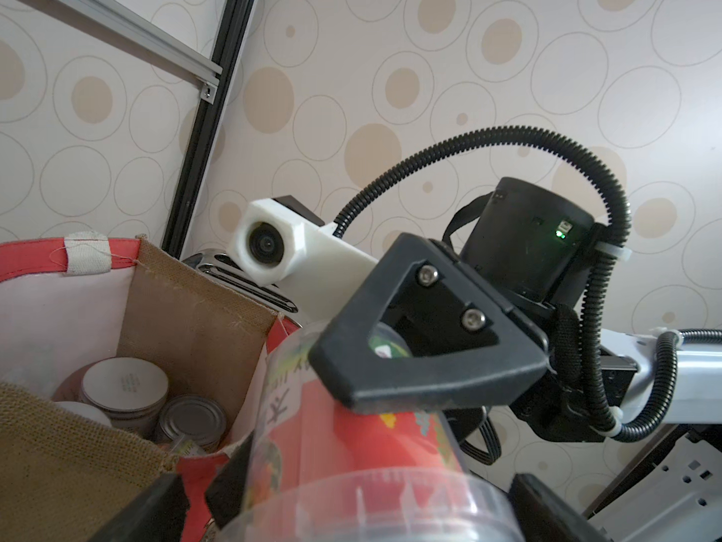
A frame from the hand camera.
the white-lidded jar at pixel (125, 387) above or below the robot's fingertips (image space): above
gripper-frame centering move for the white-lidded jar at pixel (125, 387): left 9.6 inches; down 6.3 inches
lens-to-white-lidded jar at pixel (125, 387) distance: 14.6 inches
